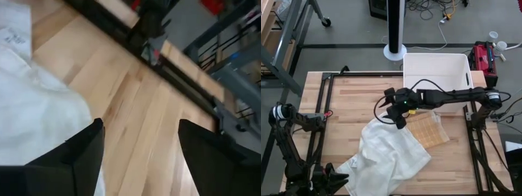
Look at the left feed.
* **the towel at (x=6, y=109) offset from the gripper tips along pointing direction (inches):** 6.3
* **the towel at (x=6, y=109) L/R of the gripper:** left
